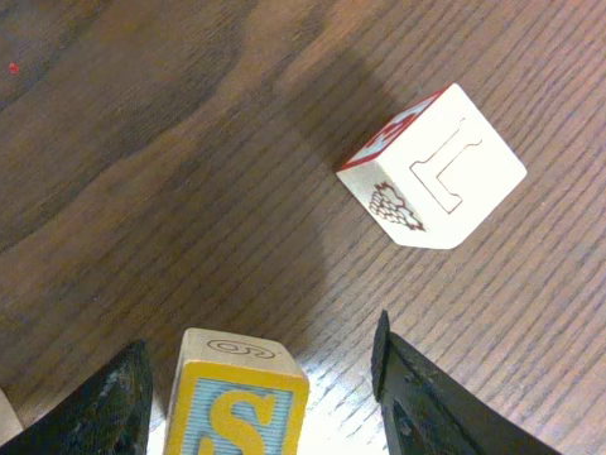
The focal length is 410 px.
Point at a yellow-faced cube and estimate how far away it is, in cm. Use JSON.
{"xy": [237, 408], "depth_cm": 9.0}
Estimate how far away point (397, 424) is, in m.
0.085
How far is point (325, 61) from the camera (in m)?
0.128
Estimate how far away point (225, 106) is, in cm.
12.2
